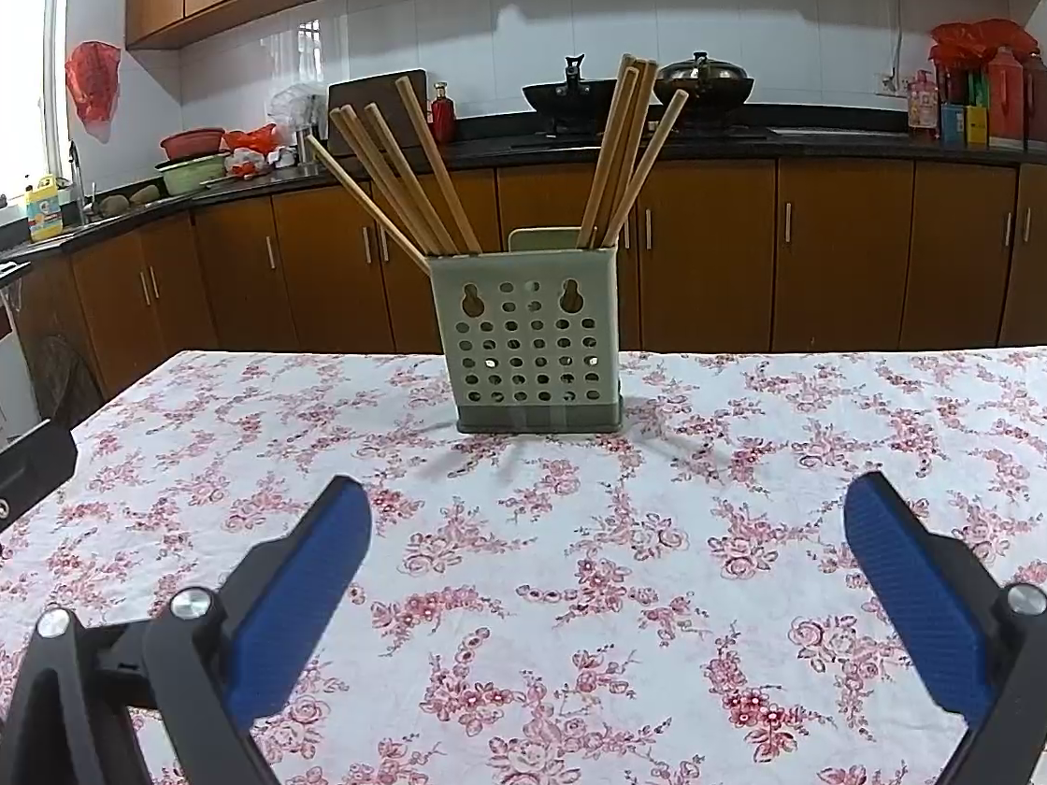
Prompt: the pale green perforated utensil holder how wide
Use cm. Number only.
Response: 12.6

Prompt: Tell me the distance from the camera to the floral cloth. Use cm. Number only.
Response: 22.3

